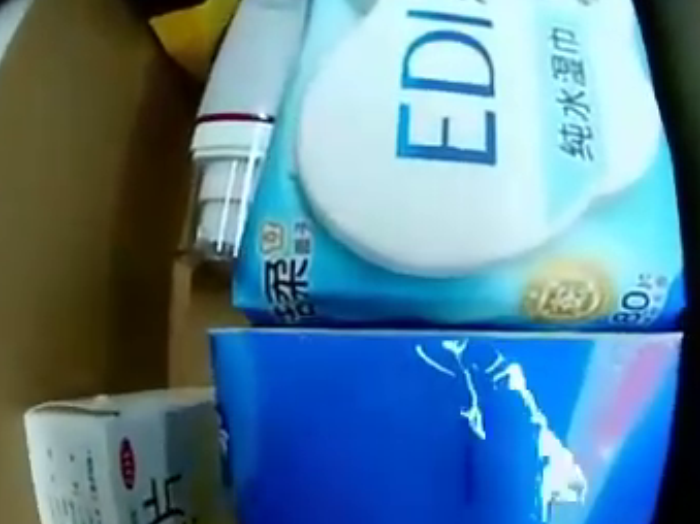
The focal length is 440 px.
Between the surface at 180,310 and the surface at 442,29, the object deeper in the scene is the surface at 180,310.
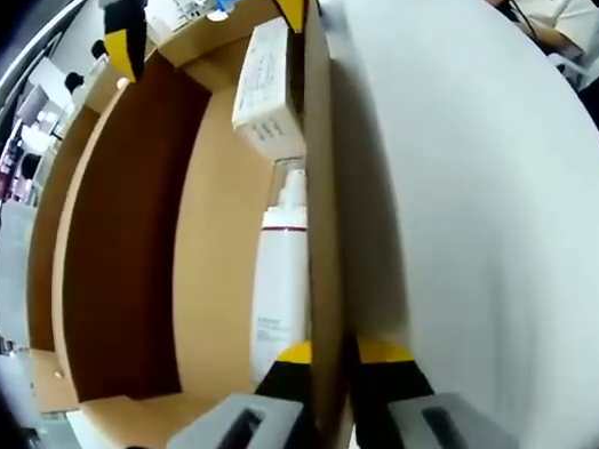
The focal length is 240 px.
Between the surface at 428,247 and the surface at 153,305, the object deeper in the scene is the surface at 153,305.
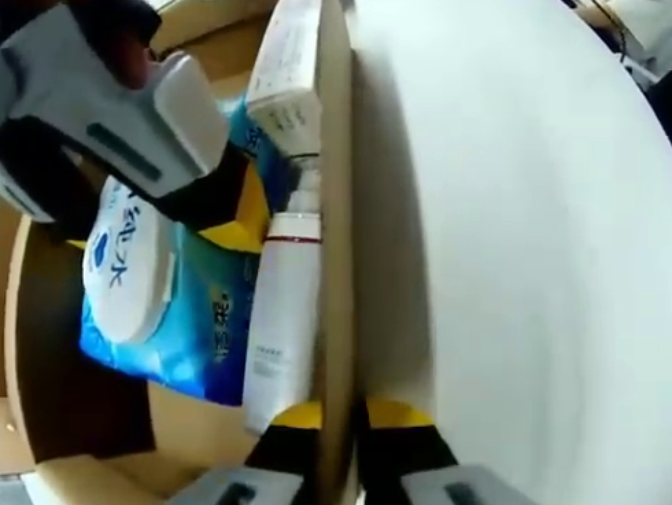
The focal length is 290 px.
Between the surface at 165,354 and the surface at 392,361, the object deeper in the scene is the surface at 392,361.
